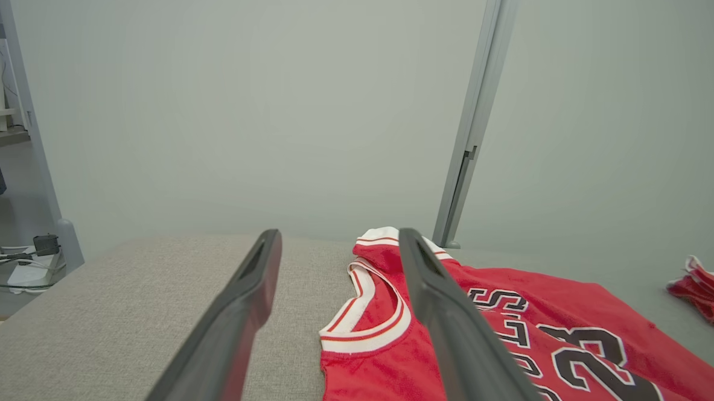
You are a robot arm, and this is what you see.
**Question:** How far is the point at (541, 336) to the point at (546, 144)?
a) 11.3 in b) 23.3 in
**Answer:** b)

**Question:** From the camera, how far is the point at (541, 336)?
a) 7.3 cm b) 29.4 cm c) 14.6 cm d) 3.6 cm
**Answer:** b)

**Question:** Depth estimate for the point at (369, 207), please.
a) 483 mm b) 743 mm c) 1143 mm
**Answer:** b)

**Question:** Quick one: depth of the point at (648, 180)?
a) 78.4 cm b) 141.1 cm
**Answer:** a)

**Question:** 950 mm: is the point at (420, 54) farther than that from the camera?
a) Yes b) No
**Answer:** b)

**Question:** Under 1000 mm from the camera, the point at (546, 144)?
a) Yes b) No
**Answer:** a)

